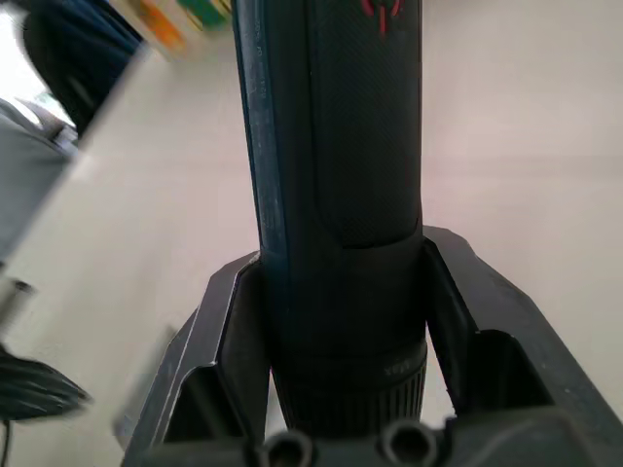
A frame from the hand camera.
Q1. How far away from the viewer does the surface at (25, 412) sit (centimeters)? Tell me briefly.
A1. Roughly 19.4 centimetres from the viewpoint.

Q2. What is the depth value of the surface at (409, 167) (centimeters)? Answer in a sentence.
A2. It's 7.0 centimetres away.

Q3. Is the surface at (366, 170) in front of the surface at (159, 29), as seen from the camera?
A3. yep

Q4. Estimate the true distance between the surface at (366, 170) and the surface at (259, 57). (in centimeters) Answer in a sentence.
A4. I'd say 2.6 centimetres.

